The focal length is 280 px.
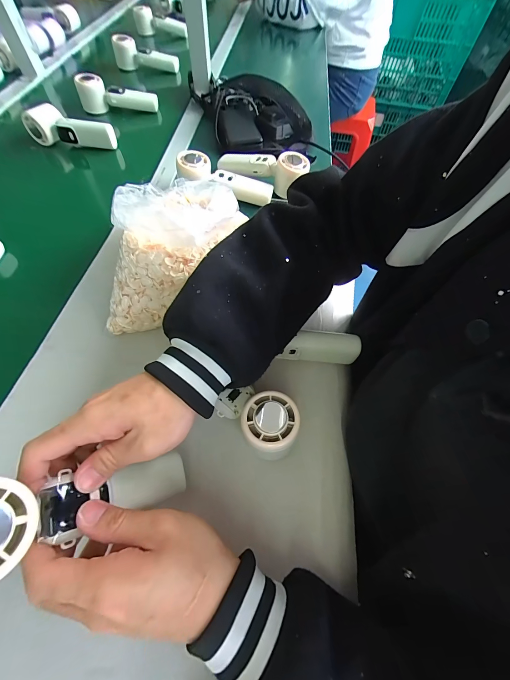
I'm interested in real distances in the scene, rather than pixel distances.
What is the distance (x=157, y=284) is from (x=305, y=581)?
29.9cm

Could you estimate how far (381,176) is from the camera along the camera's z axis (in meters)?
0.232

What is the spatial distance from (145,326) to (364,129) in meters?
1.502

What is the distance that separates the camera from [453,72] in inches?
53.76

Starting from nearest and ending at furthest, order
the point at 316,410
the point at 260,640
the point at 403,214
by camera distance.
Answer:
the point at 260,640
the point at 403,214
the point at 316,410

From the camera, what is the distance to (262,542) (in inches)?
9.96

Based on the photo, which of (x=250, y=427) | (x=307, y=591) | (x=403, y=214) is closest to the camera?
(x=307, y=591)

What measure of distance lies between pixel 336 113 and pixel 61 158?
43.28 inches

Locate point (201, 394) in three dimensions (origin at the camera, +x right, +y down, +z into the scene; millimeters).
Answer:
(-42, 43, 223)

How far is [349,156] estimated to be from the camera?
1.353 metres

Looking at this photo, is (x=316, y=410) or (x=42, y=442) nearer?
(x=42, y=442)

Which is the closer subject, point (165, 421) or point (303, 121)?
point (165, 421)

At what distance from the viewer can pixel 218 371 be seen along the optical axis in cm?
22.8

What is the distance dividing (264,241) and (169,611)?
0.288m

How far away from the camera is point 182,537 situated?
0.186 metres

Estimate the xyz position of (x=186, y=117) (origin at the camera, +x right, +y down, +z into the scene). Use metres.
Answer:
(-0.154, -0.499, 0.634)

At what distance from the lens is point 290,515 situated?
0.268m

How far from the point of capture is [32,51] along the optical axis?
0.697m

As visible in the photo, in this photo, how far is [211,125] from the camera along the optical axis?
65.3 centimetres

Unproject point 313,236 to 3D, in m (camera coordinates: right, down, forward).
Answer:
(0.055, -0.097, 0.266)

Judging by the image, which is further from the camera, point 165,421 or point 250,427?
point 250,427

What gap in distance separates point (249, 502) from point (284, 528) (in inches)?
1.55

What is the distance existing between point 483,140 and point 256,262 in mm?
176
